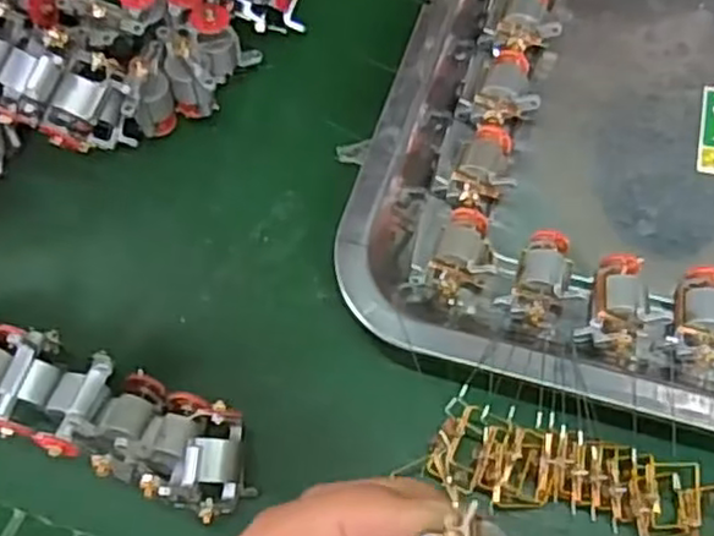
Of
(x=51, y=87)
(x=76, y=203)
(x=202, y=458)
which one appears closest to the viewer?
(x=202, y=458)

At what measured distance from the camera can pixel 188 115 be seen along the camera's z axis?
33.4 centimetres

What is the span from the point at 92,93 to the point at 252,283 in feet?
0.287

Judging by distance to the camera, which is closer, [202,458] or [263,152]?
[202,458]

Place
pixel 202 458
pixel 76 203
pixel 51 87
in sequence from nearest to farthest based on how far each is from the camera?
pixel 202 458 → pixel 51 87 → pixel 76 203

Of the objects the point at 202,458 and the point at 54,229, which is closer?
the point at 202,458

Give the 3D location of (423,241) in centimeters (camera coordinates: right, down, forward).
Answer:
(2.6, -1.0, 30.3)

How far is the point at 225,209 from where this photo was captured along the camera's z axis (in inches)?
12.60

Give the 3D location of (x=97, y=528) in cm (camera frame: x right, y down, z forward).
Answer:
(-8.2, 8.3, 27.2)

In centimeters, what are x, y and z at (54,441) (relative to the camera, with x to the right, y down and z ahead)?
(-9.3, 5.4, 26.6)

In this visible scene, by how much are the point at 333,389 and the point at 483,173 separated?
9.4 cm

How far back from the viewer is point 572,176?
310mm

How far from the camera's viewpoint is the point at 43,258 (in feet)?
1.047

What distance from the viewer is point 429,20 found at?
324 millimetres

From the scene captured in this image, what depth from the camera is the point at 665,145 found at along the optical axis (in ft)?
1.007

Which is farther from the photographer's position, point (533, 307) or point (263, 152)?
point (263, 152)

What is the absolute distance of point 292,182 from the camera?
0.321 m

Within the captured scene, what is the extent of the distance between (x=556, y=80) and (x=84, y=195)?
0.191 metres

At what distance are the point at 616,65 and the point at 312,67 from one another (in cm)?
12.4

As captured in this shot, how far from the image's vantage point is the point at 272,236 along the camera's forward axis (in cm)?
31.3

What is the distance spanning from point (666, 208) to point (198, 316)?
17.6cm

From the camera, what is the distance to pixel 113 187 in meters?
0.330

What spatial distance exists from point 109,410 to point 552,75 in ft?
0.682
